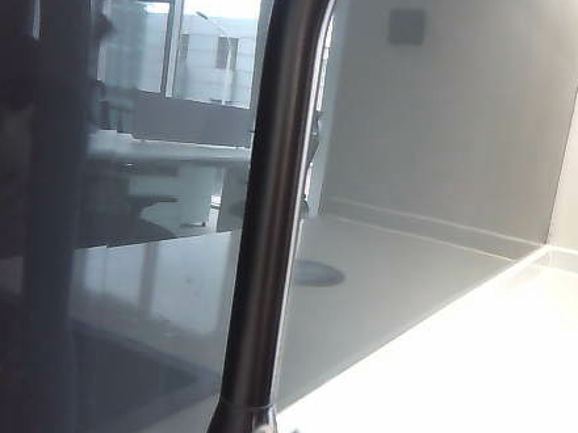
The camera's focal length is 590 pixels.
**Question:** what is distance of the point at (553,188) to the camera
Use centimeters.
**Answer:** 118.3cm

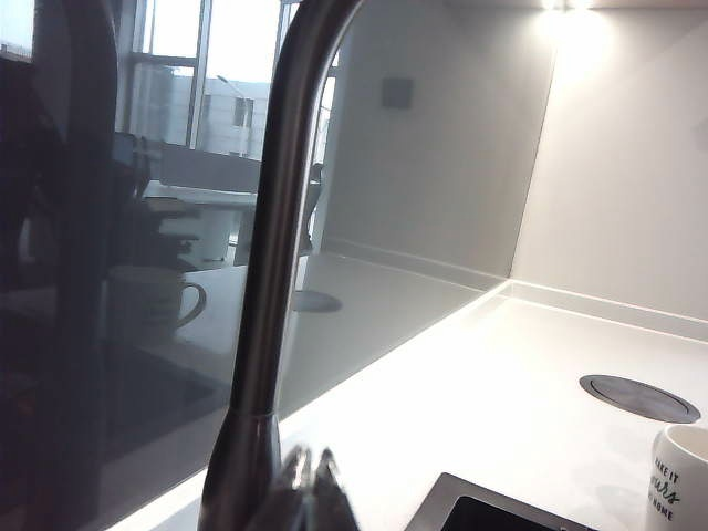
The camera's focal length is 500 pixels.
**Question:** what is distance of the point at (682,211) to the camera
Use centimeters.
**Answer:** 110.7cm

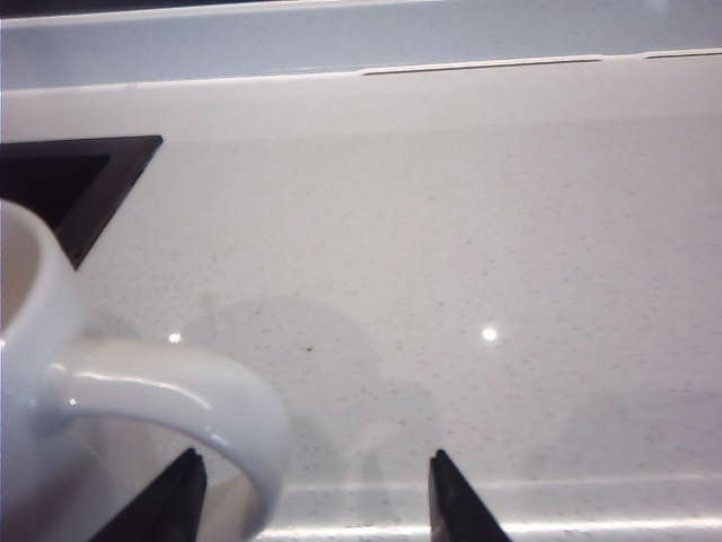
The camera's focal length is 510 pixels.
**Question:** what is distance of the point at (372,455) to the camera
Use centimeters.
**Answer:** 15.9cm

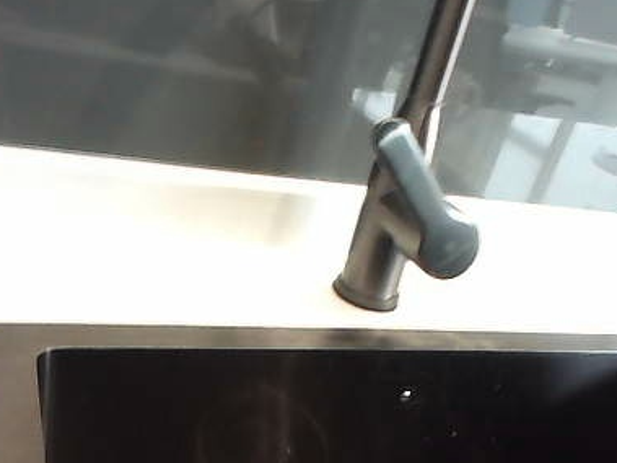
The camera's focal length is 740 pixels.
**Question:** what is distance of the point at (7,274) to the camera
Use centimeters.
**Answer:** 43.0cm

